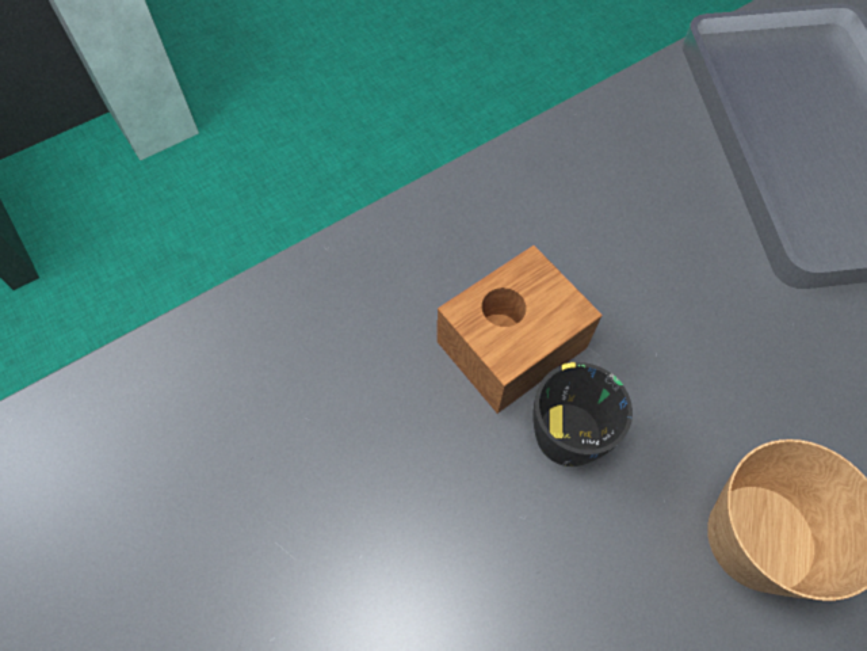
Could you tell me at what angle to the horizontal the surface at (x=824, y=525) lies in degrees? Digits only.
79
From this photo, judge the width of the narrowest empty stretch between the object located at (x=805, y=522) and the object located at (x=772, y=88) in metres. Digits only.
0.17
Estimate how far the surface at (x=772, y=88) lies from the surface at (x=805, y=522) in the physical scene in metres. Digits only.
0.42
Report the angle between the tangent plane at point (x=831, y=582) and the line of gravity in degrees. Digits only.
10
